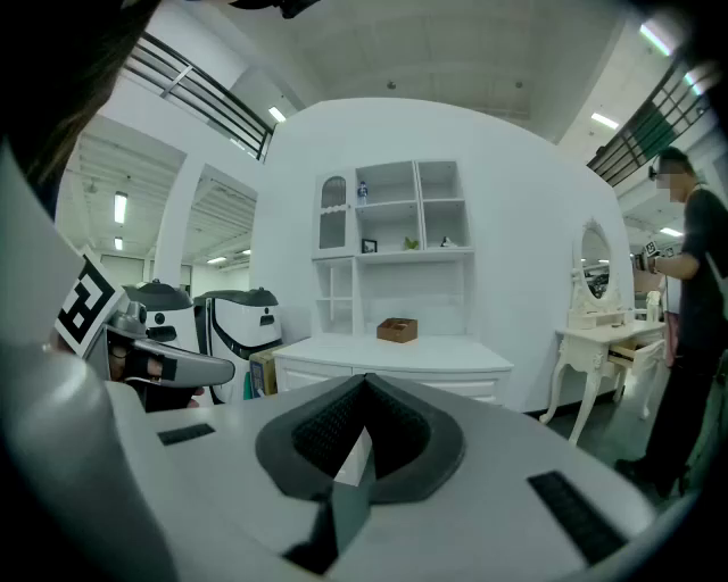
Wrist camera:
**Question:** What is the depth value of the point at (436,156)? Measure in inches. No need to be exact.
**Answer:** around 44 inches

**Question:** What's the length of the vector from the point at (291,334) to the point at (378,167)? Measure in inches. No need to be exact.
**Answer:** around 59 inches

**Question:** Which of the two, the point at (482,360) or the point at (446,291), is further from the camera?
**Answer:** the point at (446,291)

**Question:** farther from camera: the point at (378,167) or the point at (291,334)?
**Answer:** the point at (291,334)

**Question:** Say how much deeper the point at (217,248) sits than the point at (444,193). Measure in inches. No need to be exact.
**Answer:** around 97 inches

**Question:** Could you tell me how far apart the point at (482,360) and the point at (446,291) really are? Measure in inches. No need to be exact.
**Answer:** around 24 inches

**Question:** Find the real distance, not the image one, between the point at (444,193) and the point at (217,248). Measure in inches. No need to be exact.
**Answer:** around 200 inches

